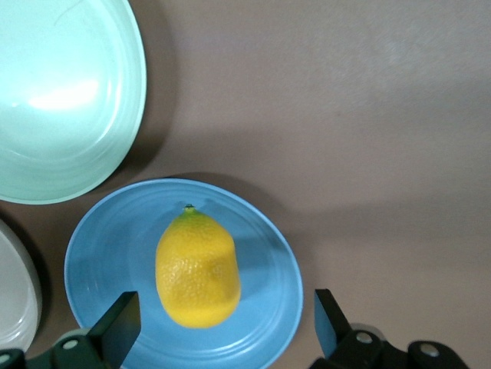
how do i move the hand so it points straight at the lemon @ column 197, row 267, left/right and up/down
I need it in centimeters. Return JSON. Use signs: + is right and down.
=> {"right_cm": -2.0, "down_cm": -0.7}
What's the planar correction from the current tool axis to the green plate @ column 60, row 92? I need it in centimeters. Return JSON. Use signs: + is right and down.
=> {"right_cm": -13.1, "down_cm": -12.3}
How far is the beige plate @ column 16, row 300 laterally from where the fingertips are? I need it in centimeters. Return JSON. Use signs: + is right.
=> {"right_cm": -20.6}
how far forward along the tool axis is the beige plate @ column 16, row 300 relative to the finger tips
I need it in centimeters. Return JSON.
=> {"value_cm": 10.9}
